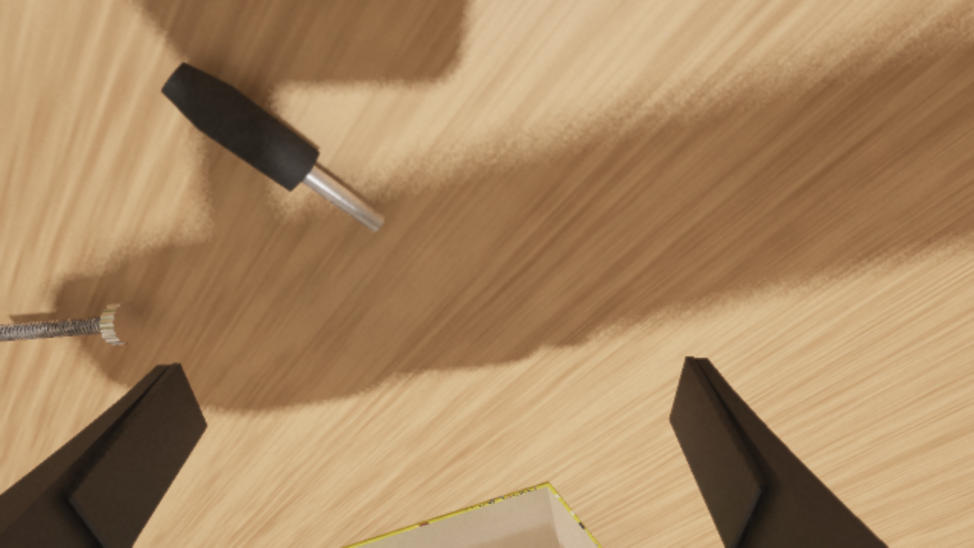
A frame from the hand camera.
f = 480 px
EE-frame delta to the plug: 28 millimeters to the left, 48 millimeters up and 10 millimeters forward
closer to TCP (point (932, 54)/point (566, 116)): point (566, 116)
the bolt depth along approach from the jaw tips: 13 millimeters
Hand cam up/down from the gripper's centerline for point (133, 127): up
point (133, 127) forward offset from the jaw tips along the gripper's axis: 17 millimeters
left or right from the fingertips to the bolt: left
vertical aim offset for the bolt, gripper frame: 8 millimeters up
